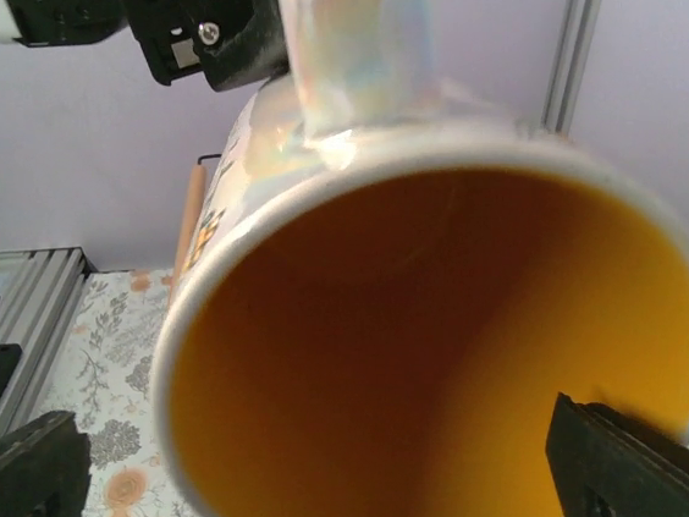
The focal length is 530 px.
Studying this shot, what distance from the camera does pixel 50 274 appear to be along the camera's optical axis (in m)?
0.763

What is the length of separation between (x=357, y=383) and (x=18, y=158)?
2.492 ft

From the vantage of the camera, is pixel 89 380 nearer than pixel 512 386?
No

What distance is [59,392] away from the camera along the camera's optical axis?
600 mm

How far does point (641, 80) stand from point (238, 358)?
624mm

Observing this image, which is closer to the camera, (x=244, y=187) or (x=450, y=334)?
(x=244, y=187)

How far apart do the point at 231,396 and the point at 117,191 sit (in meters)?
0.741

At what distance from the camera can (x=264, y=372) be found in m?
0.121

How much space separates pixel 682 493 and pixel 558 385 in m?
0.045

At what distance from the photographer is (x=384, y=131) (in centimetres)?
7.2

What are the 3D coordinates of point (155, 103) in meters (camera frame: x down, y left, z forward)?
(-0.208, 0.254, 0.687)

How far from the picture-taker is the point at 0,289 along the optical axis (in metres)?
0.738

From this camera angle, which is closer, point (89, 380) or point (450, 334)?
point (450, 334)

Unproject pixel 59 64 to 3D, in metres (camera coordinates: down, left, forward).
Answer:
(-0.247, 0.364, 0.643)

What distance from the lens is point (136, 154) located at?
73.1cm

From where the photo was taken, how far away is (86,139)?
70.9 cm

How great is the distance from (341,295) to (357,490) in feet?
0.203

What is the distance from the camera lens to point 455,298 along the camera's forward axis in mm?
146

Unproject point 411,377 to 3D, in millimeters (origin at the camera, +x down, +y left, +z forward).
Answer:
(31, -17, 139)

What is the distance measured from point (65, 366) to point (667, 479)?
692 millimetres

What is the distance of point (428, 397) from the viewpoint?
133 millimetres

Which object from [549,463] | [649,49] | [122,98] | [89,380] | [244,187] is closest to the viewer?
[244,187]

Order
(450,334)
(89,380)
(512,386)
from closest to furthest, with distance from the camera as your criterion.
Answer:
(512,386), (450,334), (89,380)
